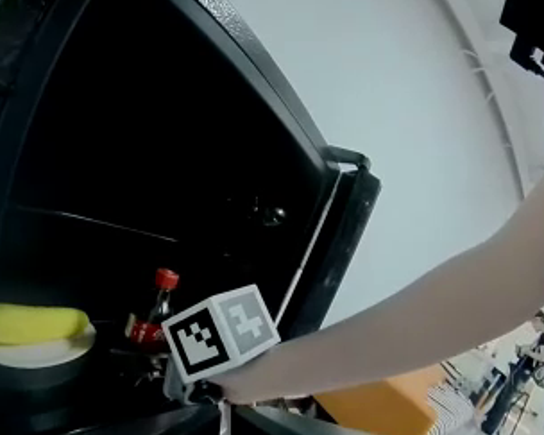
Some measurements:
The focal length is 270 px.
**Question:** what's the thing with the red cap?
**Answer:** It's a small bottle that looks like cola.

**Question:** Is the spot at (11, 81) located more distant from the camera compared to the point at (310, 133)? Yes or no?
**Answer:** No.

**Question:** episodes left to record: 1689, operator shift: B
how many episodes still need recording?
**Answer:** 1689 episodes

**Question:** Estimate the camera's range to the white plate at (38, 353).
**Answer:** The camera is 9.0 inches from the white plate at (38, 353).

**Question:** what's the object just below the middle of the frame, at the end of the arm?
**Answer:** a cube with printed square markers

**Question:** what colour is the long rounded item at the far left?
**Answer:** yellow

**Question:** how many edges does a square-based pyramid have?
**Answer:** A square-based pyramid has 8 edges.

